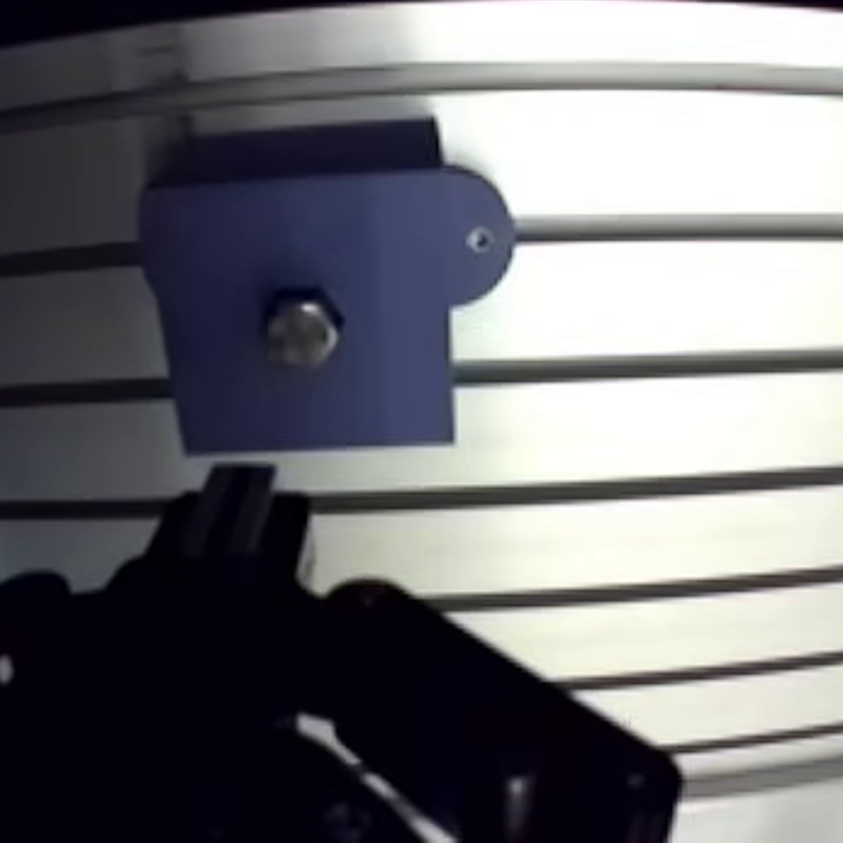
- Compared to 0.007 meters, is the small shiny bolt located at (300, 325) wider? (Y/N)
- Y
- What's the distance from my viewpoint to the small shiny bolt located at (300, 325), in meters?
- 0.227 meters
